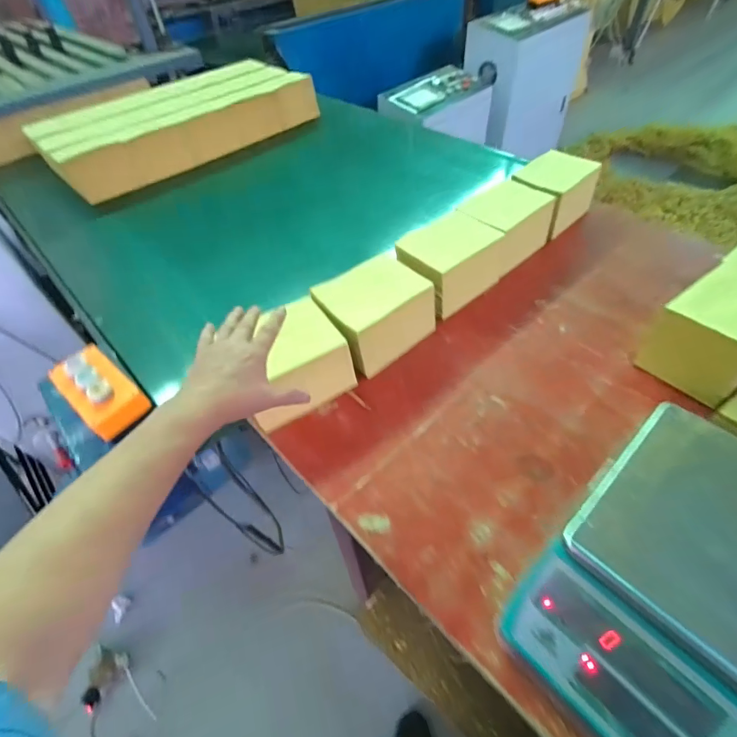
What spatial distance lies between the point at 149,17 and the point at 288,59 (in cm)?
58.2

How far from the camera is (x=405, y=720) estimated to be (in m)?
1.039

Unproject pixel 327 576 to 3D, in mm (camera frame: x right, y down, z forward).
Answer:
(-127, 648, 1276)

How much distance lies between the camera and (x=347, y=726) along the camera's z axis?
108.2 centimetres

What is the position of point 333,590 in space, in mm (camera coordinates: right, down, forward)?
(-108, 682, 1259)

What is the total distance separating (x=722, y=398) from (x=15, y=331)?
52.58 inches

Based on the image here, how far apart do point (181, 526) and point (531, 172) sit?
1.347m

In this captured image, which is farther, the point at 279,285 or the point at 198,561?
the point at 198,561

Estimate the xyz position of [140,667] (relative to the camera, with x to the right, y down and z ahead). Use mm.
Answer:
(-618, 811, 1112)

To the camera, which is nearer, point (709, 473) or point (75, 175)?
point (709, 473)

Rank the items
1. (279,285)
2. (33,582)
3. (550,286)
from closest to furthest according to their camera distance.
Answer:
1. (33,582)
2. (550,286)
3. (279,285)

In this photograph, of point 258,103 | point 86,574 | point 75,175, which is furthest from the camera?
point 258,103

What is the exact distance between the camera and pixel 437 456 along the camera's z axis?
22.22 inches

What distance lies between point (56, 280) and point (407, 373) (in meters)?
0.785

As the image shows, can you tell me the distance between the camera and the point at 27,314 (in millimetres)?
934

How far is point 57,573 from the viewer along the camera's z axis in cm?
24.7

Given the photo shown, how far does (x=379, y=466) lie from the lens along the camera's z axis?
56.0cm

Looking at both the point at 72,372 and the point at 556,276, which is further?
the point at 556,276

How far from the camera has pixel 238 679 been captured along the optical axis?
3.722ft

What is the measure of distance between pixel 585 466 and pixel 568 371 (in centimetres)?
16.7

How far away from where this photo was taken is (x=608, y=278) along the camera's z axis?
2.490ft

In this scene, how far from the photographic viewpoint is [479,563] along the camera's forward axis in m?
0.471

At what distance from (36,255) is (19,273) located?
0.055 meters
